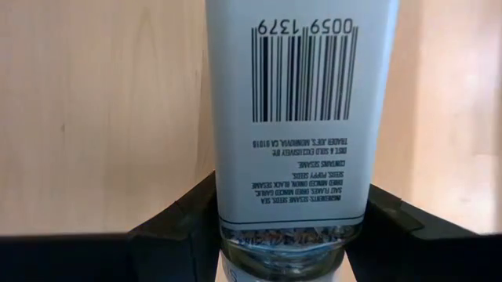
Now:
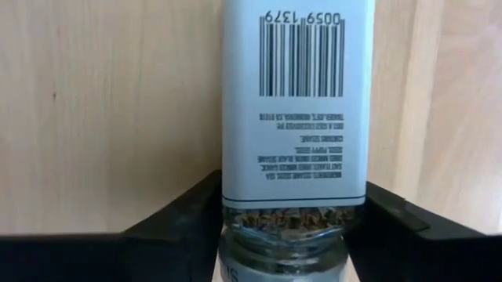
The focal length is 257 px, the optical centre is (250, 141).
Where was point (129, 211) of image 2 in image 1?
[122, 219]
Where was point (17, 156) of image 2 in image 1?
[34, 178]
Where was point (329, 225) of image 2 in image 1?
moved
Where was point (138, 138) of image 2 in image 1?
[130, 161]
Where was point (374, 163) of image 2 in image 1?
hidden
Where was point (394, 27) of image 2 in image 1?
hidden
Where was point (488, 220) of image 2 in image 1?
hidden
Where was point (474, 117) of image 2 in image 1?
[379, 138]
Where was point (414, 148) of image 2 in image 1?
hidden
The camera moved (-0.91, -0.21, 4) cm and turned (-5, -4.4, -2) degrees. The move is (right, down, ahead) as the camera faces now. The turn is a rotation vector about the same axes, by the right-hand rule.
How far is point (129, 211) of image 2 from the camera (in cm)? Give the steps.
Match in image 1: (122, 219)
Lens distortion: small
Without the rotation = (122, 219) rotated by (5, 4.4, 2) degrees = (146, 189)
Shift in y = 189 - 211 = -22 px
Pixels from centre = 189 - 141 = 48 px
Depth = (focal length * move down - pixels from centre * move ahead) / shift = (257 * (-0.21) - 48 * 4) / (-22) = (-53.97 - 192) / (-22) = -245.97 / (-22) = 11.2 cm
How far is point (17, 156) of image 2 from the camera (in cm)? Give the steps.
Match in image 1: (34, 178)
Lens distortion: small
Without the rotation = (34, 178) rotated by (5, 4.4, 2) degrees = (66, 147)
Shift in x = 66 - 17 = 49 px
Pixels from centre = 66 - 250 = -184 px
Depth = (focal length * move right - pixels from centre * move ahead) / shift = (257 * (-0.91) - (-184) * 4) / 49 = (-233.87 - (-736)) / 49 = 502.13 / 49 = 10.2 cm
